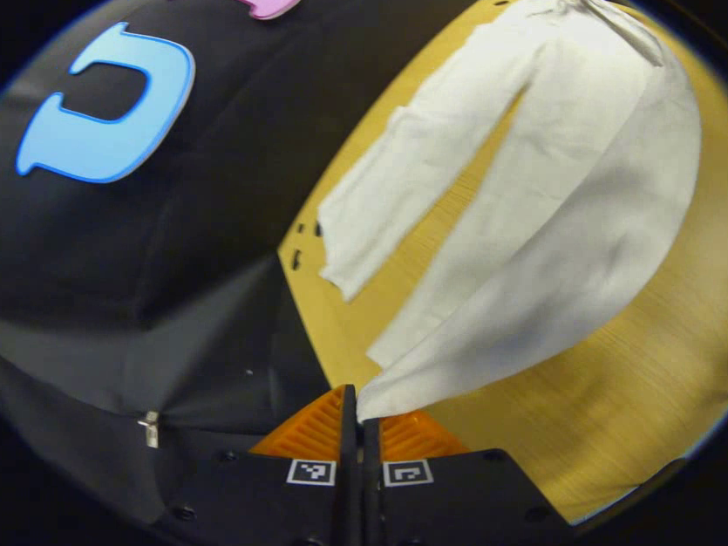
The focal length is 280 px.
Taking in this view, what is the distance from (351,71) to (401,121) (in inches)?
7.54

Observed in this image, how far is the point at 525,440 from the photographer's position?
0.484ft

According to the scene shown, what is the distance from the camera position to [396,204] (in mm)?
350

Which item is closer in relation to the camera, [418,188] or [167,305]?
[418,188]

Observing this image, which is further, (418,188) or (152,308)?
(152,308)

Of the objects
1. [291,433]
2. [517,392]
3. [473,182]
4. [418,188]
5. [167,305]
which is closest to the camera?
[291,433]

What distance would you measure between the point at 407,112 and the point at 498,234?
32.3cm

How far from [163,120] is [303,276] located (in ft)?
1.328

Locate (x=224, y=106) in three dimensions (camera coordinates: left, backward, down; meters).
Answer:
(0.236, -0.346, -0.314)

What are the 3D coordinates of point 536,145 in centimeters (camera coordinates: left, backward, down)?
(-17.3, -21.2, -14.3)

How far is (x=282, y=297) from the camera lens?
2.107 ft

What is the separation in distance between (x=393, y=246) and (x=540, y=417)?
0.259m

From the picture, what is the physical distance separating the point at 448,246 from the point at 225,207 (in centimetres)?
43.0

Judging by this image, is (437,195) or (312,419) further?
(437,195)

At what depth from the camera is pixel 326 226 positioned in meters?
0.488

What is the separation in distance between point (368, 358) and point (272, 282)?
402mm

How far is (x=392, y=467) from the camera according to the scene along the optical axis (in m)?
0.063

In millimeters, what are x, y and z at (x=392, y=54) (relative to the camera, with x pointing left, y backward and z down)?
(-64, -431, -545)

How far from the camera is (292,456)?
2.82 inches

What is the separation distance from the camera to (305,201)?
0.596m

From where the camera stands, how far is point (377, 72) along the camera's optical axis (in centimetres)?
45.4

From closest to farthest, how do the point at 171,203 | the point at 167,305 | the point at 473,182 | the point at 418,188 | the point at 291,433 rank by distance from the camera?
the point at 291,433
the point at 473,182
the point at 418,188
the point at 171,203
the point at 167,305

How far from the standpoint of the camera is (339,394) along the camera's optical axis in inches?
4.88
